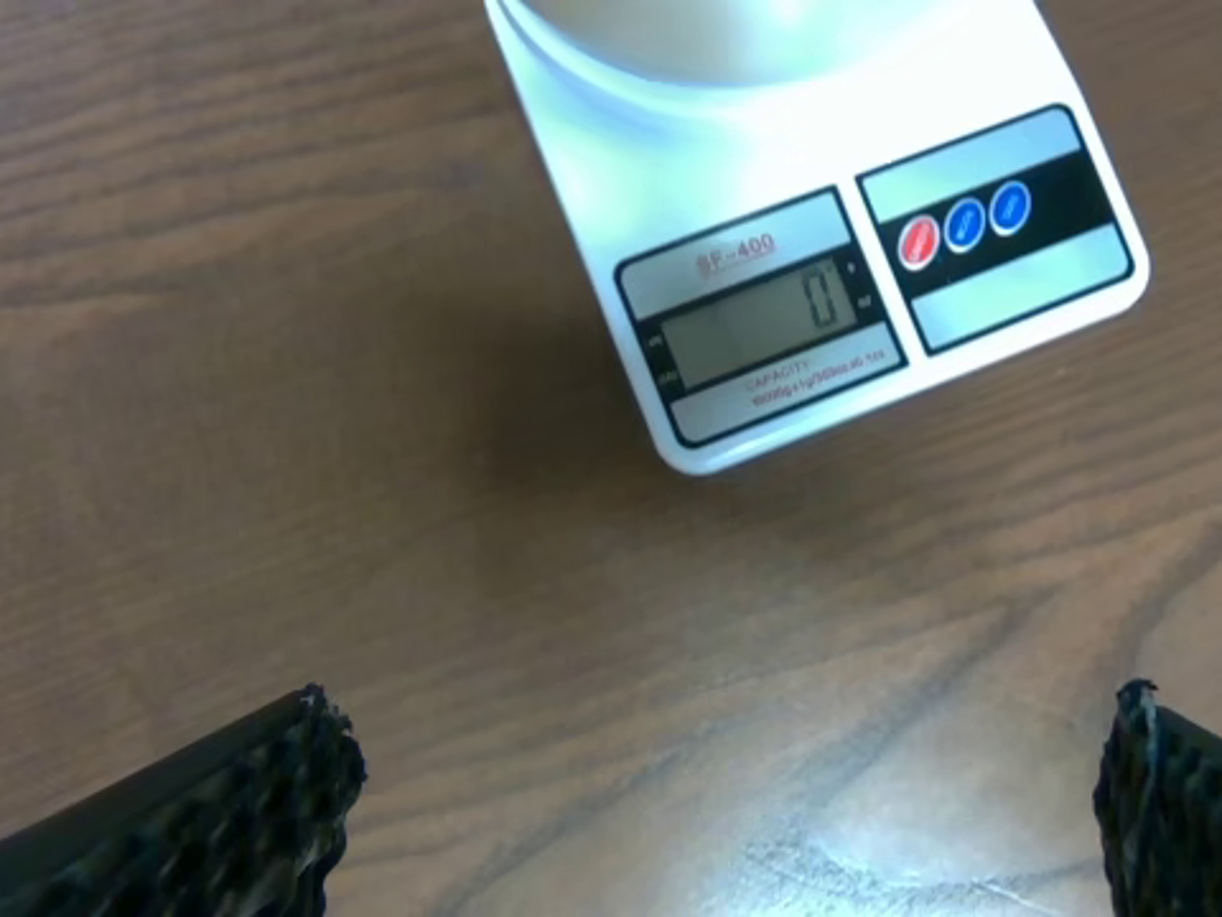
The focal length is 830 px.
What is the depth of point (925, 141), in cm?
23.5
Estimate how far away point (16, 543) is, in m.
0.231
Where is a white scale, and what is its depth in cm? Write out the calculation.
Position in the image: (856, 227)
Opposite edges: (579, 245), (1061, 58)
Span in pixels = sqrt((1061 - 579)^2 + (245 - 58)^2) = 517 px
Physical span: about 15.0 cm
Distance from the camera = focal length * physical span / span in pixels = 830 * 15.0 / 517 = 24.1 cm
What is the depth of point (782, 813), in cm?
22.2
